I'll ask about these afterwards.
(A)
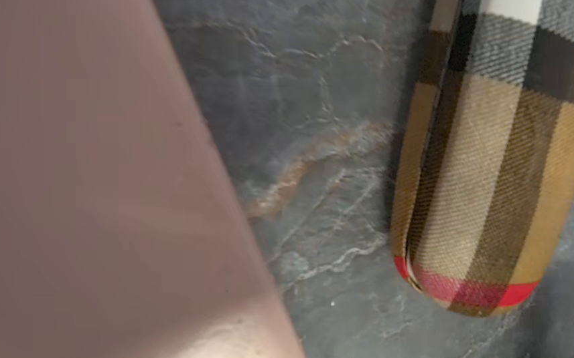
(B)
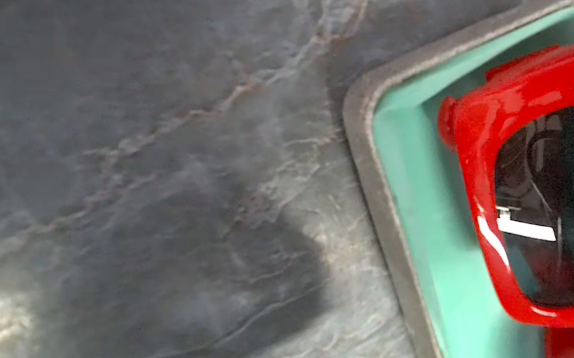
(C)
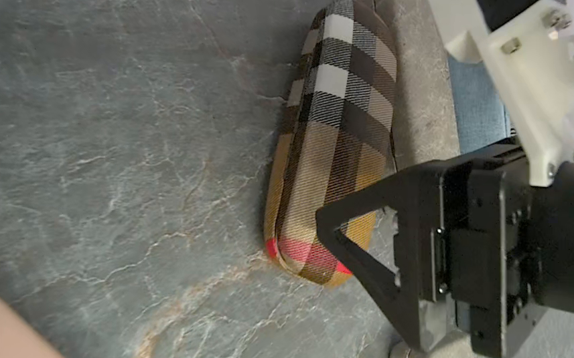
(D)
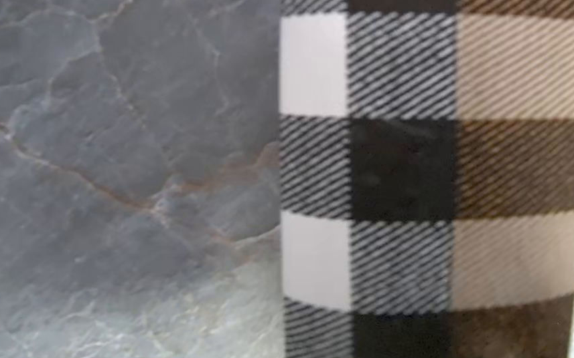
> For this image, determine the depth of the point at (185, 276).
It's 126 mm away.
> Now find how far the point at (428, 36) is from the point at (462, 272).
Somewhere around 37 mm.
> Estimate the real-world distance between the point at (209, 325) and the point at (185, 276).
It comes to 15 mm.
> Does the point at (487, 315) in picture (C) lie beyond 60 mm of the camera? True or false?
true
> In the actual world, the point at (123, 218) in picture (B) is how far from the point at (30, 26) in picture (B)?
Somewhere around 35 mm.
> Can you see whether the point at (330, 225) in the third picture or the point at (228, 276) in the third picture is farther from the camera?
The point at (228, 276) in the third picture, it's more distant.
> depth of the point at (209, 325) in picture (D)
Estimated at 129 mm.
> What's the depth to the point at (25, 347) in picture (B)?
That's 98 mm.
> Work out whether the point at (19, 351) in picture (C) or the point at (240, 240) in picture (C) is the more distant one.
The more distant is the point at (240, 240) in picture (C).
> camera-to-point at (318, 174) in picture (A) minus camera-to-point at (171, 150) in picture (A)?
Roughly 46 mm farther from the camera.
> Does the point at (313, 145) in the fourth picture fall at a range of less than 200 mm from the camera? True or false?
true
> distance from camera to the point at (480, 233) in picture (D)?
I'd estimate 72 mm.
